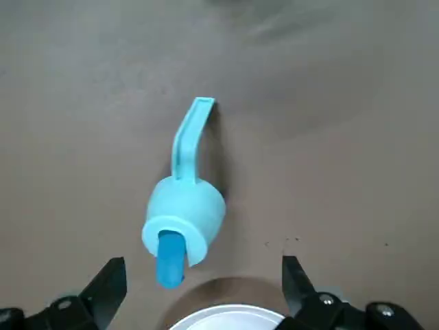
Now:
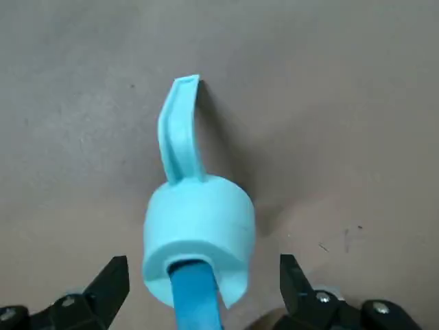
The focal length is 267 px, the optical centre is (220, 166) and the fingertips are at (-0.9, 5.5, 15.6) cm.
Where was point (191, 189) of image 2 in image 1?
[186, 186]
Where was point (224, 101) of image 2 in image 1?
[229, 121]
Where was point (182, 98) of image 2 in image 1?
[198, 115]
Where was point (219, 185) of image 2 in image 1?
[205, 188]
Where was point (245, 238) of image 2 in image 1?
[213, 228]
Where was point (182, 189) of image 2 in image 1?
[180, 184]
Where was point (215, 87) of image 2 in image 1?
[224, 109]
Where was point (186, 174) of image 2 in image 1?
[185, 175]
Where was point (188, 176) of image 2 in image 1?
[186, 177]
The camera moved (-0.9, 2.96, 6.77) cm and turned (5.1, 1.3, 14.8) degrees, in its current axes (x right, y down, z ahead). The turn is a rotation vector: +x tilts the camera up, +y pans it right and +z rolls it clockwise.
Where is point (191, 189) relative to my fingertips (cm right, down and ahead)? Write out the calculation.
Match in image 1: (186, 186)
Lens distortion: small
Corrected for the turn = (186, 186) rotated by (-5.1, -1.3, -14.8) degrees = (189, 219)
Disparity in y = 219 - 189 = 30 px
Pixels from centre = 219 - 166 = 53 px
Depth = (focal length * move down - pixels from centre * move ahead) / disparity = (267 * 2.96 - 53 * 6.77) / 30 = (790.32 - 358.81) / 30 = 431.51 / 30 = 14.4 cm
Right of the camera = (x - centre x) * depth / focal length = (191 - 220) * 14.4 / 267 = -1.6 cm
Down from the camera = (y - centre y) * depth / focal length = (189 - 166) * 14.4 / 267 = 1.2 cm
Offset = (right, down, depth) - fingertips = (-1.6, 1.2, 14.4) - (-0.9, 5.5, 15.6) = (-0.7, -4.3, -1.2) cm
Would the fingertips close on that exact spot? no
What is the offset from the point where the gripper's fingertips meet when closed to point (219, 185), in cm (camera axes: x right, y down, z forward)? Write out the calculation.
Match in image 1: (205, 188)
Lens distortion: small
Corrected for the turn = (205, 188) rotated by (-5.1, -1.3, -14.8) degrees = (208, 216)
Disparity in y = 216 - 185 = 31 px
Pixels from centre = 216 - 166 = 50 px
Depth = (focal length * move down - pixels from centre * move ahead) / disparity = (267 * 2.96 - 50 * 6.77) / 31 = (790.32 - 338.5) / 31 = 451.82 / 31 = 14.6 cm
Right of the camera = (x - centre x) * depth / focal length = (219 - 220) * 14.6 / 267 = -0.1 cm
Down from the camera = (y - centre y) * depth / focal length = (185 - 166) * 14.6 / 267 = 1.0 cm
Offset = (right, down, depth) - fingertips = (-0.1, 1.0, 14.6) - (-0.9, 5.5, 15.6) = (0.8, -4.5, -1.0) cm
Would the fingertips close on that exact spot? no
